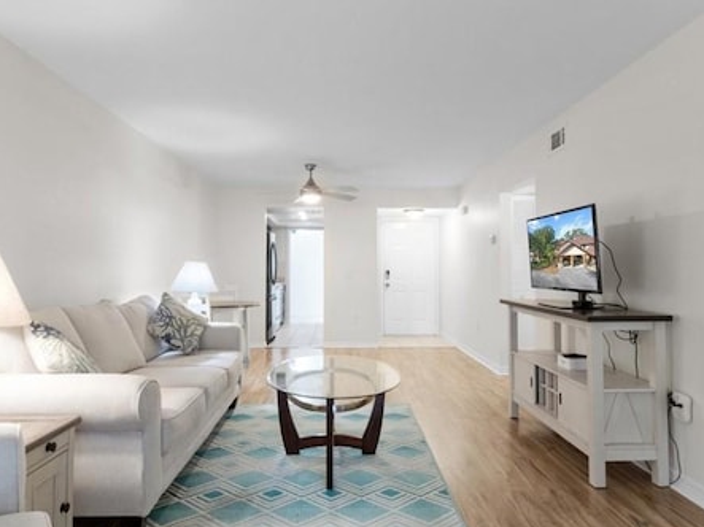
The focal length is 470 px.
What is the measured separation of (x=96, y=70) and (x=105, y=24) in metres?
0.64

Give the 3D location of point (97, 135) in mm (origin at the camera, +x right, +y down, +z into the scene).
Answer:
(-1864, -935, 3440)

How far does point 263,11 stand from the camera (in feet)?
7.27

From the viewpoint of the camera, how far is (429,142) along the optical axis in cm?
444

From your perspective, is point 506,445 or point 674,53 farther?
point 506,445

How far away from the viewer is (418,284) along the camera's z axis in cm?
796

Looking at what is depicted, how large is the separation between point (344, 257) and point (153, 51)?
175 inches

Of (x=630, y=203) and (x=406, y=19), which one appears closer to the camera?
(x=406, y=19)

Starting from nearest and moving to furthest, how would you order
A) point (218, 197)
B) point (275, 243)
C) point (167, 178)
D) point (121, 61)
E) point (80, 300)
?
point (121, 61), point (80, 300), point (167, 178), point (218, 197), point (275, 243)

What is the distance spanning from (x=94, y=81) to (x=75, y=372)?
6.39ft

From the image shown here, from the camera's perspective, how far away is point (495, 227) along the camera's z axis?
203 inches

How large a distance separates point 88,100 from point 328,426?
278cm

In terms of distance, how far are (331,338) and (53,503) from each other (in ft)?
17.2

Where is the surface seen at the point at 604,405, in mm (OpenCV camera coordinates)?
(1326, 749, 2445)

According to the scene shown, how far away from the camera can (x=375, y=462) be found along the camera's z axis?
2.75 meters

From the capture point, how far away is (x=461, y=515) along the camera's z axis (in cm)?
214

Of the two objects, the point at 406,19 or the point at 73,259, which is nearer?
the point at 406,19

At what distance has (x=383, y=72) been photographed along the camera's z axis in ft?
9.44

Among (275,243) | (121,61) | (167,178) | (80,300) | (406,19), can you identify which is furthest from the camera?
(275,243)

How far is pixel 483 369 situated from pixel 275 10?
436cm

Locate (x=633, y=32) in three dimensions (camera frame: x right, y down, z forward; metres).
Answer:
(1.45, -1.19, 2.45)

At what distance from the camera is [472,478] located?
254 cm

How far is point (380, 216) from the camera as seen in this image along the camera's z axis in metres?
7.76
